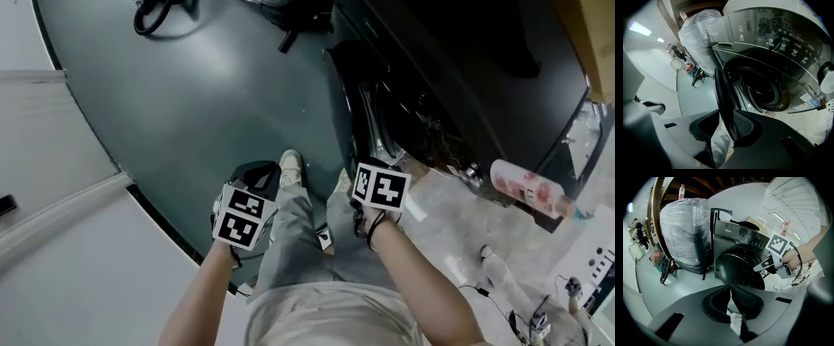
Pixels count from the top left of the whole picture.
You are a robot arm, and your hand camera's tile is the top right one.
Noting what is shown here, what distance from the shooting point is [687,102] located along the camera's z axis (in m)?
0.993

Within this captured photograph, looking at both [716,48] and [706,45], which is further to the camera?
[706,45]

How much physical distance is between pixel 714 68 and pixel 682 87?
4.945 feet

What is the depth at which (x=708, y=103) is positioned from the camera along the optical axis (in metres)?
0.864

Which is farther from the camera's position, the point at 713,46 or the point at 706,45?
the point at 706,45

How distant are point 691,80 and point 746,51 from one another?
1643mm

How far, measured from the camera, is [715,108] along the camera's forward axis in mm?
790

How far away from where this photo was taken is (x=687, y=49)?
0.550m

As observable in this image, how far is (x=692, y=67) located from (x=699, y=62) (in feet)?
1.652

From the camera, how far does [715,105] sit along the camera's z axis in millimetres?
812

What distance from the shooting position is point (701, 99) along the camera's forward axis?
3.060 ft

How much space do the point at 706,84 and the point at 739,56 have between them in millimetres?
1070

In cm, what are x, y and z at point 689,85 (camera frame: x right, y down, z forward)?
(-109.2, 2.2, 123.7)

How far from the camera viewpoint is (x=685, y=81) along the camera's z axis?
1404 mm

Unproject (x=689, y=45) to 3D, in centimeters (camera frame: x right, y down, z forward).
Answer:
(-47.3, -49.9, 43.1)

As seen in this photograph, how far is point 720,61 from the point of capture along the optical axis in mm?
327

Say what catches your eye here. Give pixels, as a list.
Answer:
- control panel (778,39)

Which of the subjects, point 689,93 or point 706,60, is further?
point 689,93
